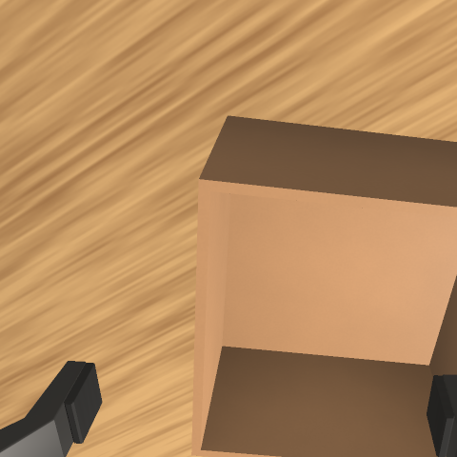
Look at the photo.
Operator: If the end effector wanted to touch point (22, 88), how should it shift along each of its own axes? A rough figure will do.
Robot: 3 inches to the left, 3 inches up and 3 inches forward.
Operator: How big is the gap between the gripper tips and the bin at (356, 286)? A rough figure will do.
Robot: 3 inches.
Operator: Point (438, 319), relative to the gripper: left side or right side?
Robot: Right.
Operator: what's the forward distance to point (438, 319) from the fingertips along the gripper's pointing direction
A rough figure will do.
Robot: 3 inches.
